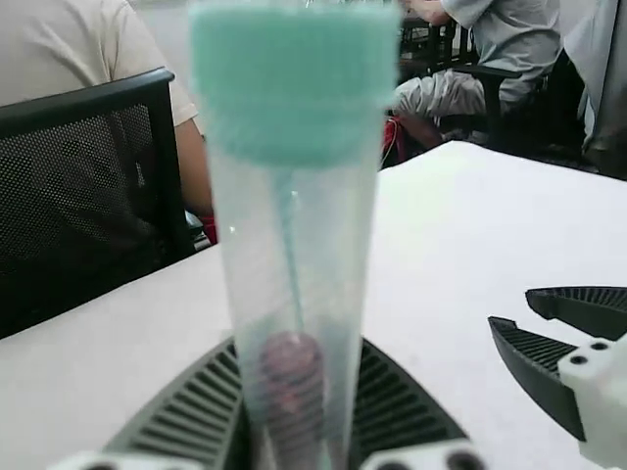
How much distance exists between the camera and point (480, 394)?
1.006 ft

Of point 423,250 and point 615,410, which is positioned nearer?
point 615,410

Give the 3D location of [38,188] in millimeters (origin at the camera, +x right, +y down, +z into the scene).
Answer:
(-324, -56, 521)

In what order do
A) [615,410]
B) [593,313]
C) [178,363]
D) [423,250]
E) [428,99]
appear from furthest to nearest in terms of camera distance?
[428,99]
[423,250]
[178,363]
[593,313]
[615,410]

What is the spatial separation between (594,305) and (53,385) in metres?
0.381

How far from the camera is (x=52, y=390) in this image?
353 millimetres

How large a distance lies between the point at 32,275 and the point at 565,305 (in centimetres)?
61.2

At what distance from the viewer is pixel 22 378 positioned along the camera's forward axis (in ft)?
1.206

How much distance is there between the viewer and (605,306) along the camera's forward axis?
184 millimetres

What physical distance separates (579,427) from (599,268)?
326 mm

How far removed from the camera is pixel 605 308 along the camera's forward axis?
184 mm

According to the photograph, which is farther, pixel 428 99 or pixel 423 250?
pixel 428 99

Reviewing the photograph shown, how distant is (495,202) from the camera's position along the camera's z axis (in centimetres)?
54.9

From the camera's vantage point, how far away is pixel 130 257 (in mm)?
649

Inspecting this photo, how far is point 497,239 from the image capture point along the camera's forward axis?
18.68 inches

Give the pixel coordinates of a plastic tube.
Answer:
[295,196]

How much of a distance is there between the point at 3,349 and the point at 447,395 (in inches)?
15.24

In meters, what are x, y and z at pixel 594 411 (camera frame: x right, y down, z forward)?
(0.085, 0.054, 0.135)
